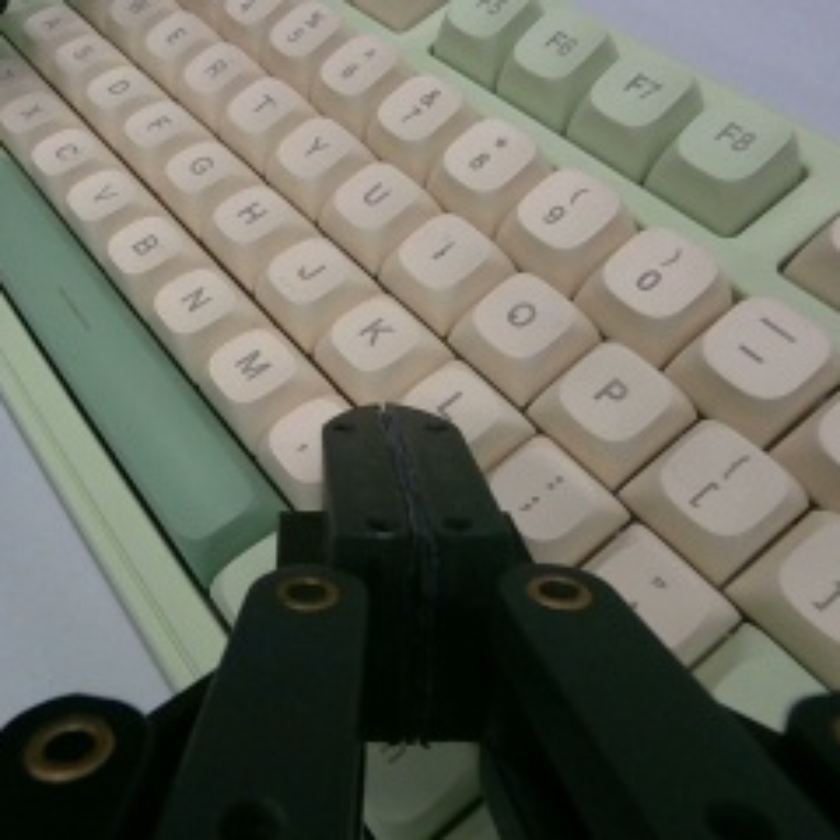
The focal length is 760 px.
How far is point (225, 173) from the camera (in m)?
0.152
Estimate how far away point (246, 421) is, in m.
0.124
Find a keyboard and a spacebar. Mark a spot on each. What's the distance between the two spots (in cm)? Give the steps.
Keyboard: at (274, 211), depth: about 14.4 cm
Spacebar: at (208, 495), depth: about 11.9 cm
Offset in the image plane: about 5.2 cm
Depth offset = 14.4 - 11.9 = 2.5 cm
Total distance = sqrt(offset in the image plane^2 + depth offset^2) = sqrt(5.2^2 + 2.5^2) = 5.8 cm
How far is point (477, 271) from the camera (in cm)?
12.7
